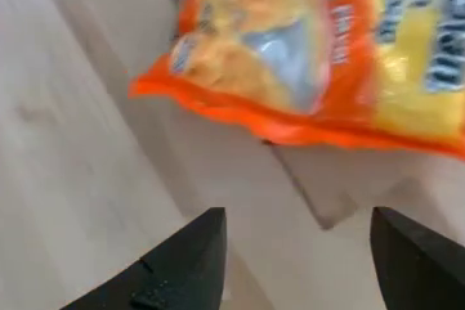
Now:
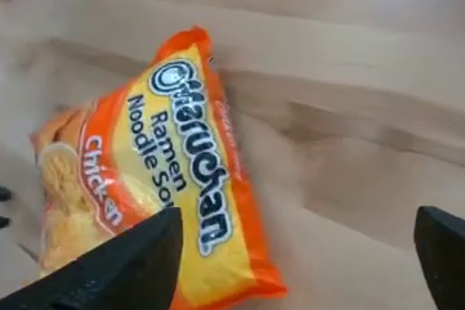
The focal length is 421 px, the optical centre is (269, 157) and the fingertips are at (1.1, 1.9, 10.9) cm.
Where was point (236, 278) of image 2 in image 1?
[441, 130]
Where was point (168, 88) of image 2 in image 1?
out of view
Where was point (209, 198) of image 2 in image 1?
[452, 38]
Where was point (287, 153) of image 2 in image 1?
out of view
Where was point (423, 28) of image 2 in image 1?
out of view
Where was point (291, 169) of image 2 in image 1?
out of view
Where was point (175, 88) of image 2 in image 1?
out of view
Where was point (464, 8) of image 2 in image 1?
out of view
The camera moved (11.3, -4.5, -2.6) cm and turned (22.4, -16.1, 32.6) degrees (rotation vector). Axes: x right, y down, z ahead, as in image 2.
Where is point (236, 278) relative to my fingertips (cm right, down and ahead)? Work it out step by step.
Same point in image 1: (441, 130)
Lens distortion: small
Without the rotation = (441, 130) rotated by (-22.4, 16.1, -32.6) degrees = (595, 155)
Shift in x = 595 - 236 = 359 px
Pixels from centre = 595 - 269 = 326 px
Depth = (focal length * move right - pixels from centre * move ahead) / shift = (421 * 11.3 - 326 * (-2.6)) / 359 = (4757.3 - (-847.6)) / 359 = 5604.9 / 359 = 15.6 cm
Right of the camera = (x - centre x) * depth / focal length = (236 - 269) * 15.6 / 421 = -1.2 cm
Down from the camera = (y - centre y) * depth / focal length = (278 - 157) * 15.6 / 421 = 4.5 cm
From the fingertips = (right, down, depth) - fingertips = (-1.2, 4.5, 15.6) - (1.1, 1.9, 10.9) = (-2.3, 2.6, 4.7) cm
Between the fingers? no
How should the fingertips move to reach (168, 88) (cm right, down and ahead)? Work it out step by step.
Same point in image 1: out of view, so can't triangulate
Depth: about 19.7 cm
Right of the camera = (x - centre x) * depth / focal length = (168 - 269) * 19.7 / 421 = -4.7 cm
Down from the camera = (y - centre y) * depth / focal length = (88 - 157) * 19.7 / 421 = -3.2 cm
From the fingertips = (right, down, depth) - fingertips = (-4.7, -3.2, 19.7) - (1.1, 1.9, 10.9) = (-5.8, -5.1, 8.8) cm
Between the fingers? no
